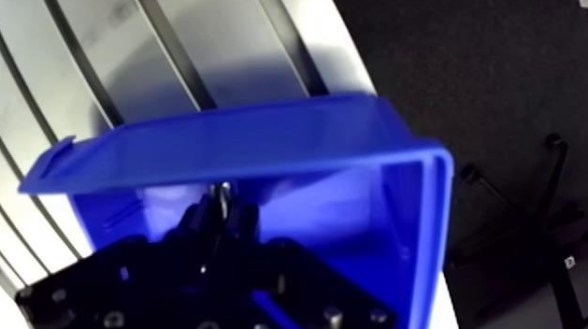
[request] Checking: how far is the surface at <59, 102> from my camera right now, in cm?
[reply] Approximately 17.0 cm.
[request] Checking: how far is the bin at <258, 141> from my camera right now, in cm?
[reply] Approximately 11.7 cm.
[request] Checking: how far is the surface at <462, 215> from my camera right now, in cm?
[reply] Approximately 124.3 cm.
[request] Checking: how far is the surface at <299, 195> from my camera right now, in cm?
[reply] Approximately 18.7 cm.
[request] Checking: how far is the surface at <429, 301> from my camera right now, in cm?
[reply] Approximately 11.6 cm.
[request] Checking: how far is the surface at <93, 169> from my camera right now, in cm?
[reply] Approximately 11.5 cm.
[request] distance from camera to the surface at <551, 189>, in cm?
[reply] Approximately 110.2 cm.
